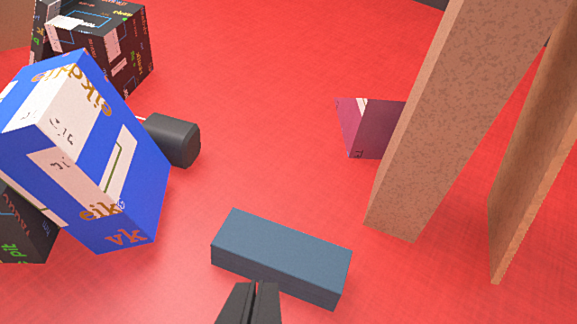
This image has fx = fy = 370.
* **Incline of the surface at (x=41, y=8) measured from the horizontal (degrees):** 90
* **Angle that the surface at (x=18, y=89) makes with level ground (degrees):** 23
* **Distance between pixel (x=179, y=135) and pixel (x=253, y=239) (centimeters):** 10
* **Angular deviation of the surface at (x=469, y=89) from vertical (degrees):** 0
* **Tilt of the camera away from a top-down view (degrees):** 46
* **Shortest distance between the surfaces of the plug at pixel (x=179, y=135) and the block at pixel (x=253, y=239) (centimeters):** 6
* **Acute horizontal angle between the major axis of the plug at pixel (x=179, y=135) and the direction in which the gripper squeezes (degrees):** 14
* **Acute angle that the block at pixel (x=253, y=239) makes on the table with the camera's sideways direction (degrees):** 19
